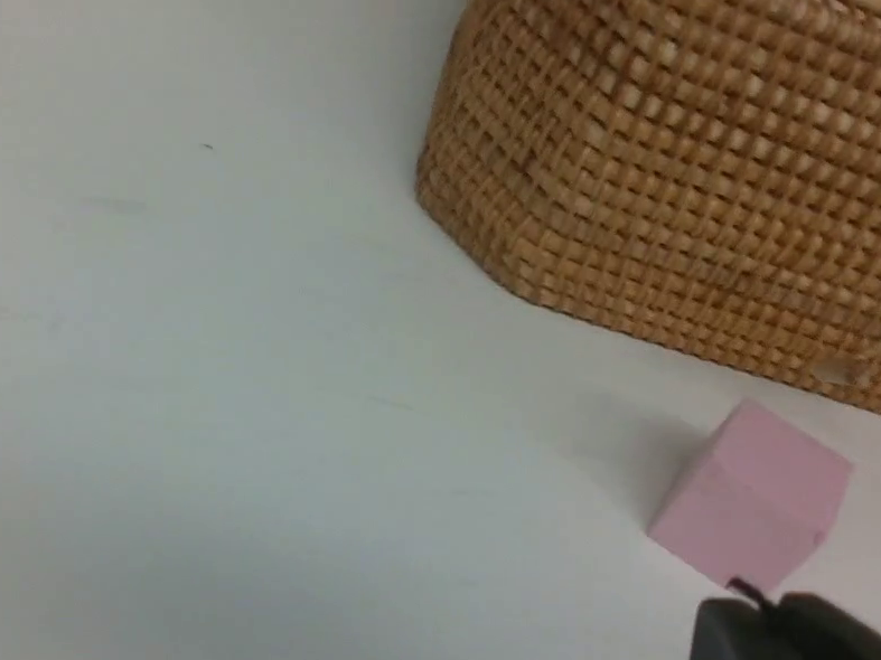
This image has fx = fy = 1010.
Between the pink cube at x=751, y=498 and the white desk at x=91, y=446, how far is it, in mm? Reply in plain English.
The white desk and the pink cube sit about 162 millimetres from each other.

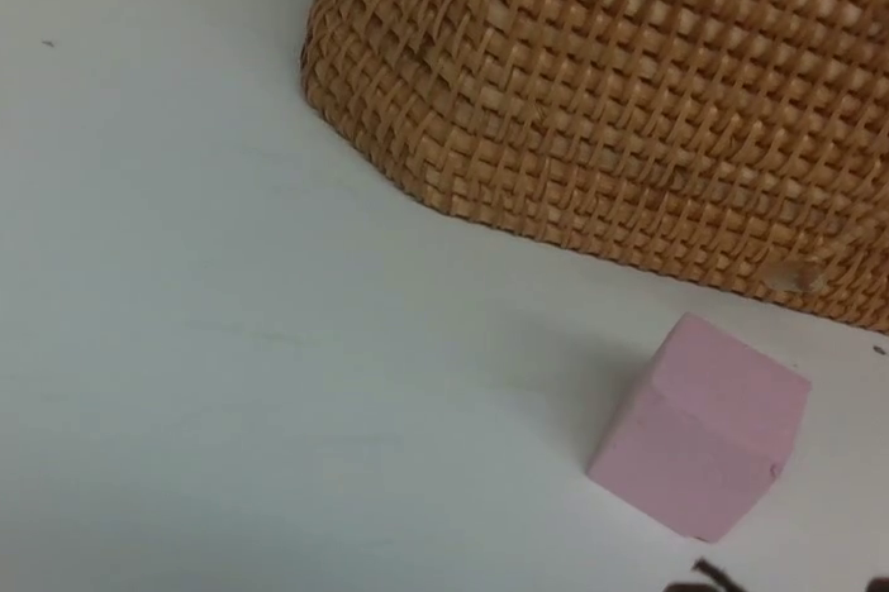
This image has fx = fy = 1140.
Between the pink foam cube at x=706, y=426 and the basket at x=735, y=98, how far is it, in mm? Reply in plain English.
The basket and the pink foam cube sit about 100 millimetres from each other.

